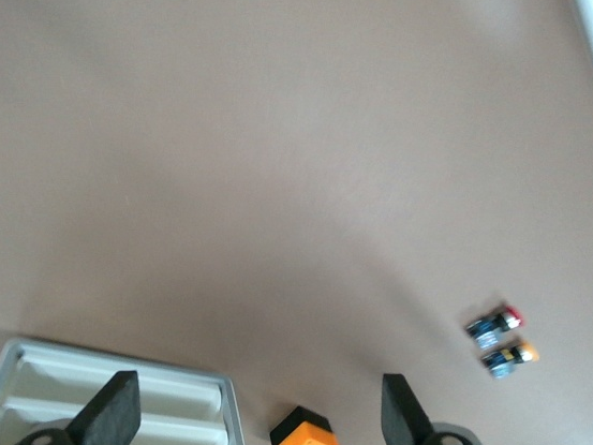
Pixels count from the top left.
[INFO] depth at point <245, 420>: 64.0 centimetres.
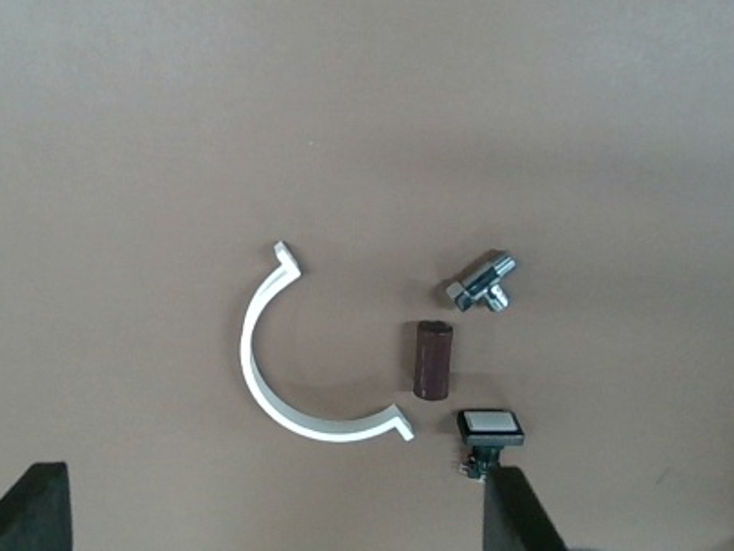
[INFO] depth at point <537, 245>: 59.1 centimetres.
